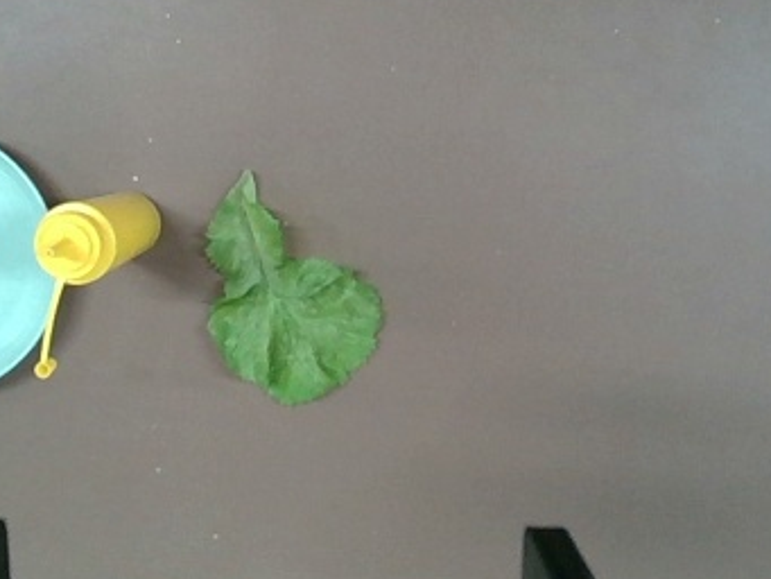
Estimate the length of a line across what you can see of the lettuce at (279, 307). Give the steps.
Real size ≈ 14.4 cm
Endpoints: (207, 240), (351, 374)
Size in the image = √((351 − 207)² + (374 − 240)²) = 197 px
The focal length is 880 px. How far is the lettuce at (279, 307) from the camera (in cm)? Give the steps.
Distance = focal length × real size ÷ size in the image = 880 × 14.4 ÷ 197 = 64.3 cm
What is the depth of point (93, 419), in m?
0.66
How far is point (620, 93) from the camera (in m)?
0.63
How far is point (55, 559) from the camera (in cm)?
67.3
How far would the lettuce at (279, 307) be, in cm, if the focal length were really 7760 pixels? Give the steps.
Distance = focal length × real size ÷ size in the image = 7760 × 14.4 ÷ 197 = 567.2 cm
